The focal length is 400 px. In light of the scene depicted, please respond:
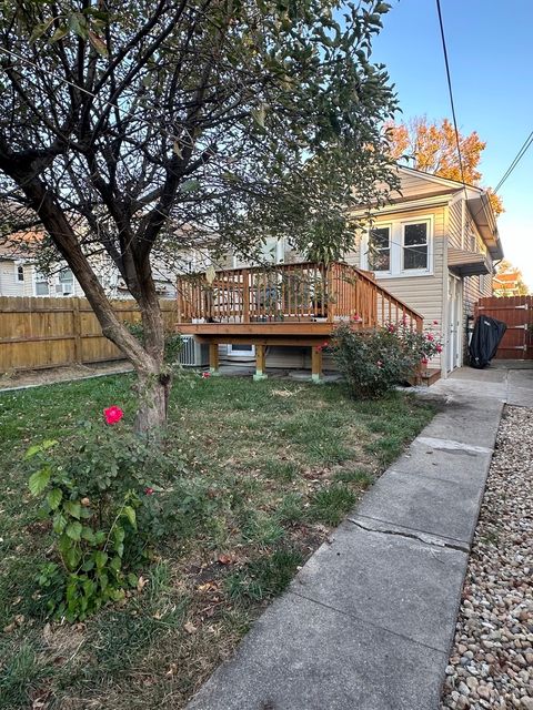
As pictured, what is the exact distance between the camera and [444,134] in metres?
17.5

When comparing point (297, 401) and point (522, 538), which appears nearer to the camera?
point (522, 538)

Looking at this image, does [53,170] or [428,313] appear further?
[428,313]

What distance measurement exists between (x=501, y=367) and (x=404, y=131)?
41.3ft

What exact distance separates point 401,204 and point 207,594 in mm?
9031

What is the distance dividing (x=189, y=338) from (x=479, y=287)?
10421 millimetres

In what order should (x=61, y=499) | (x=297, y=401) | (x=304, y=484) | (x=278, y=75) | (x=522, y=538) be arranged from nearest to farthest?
(x=61, y=499)
(x=278, y=75)
(x=522, y=538)
(x=304, y=484)
(x=297, y=401)

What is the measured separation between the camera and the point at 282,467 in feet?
11.1

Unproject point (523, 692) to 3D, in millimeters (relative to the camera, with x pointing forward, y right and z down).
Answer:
(1459, 944, 1241)

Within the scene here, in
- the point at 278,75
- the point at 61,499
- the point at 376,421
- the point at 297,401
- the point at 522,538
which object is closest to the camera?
the point at 61,499

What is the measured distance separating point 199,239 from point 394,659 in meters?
3.96

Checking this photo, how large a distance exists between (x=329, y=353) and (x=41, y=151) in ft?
20.1

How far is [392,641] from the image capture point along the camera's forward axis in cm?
162

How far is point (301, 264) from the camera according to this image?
21.7 feet

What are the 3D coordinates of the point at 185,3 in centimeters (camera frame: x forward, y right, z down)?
(182, -37, -161)

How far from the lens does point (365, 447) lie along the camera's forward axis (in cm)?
399

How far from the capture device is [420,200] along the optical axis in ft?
28.5

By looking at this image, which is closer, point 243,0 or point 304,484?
point 243,0

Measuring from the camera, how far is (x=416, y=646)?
5.29 ft

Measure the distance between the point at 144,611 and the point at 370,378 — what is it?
4.40 m

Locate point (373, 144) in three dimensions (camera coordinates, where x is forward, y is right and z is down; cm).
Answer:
(291, 79, -154)

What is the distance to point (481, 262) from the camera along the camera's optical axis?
8.45 m

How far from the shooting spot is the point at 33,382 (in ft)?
27.1
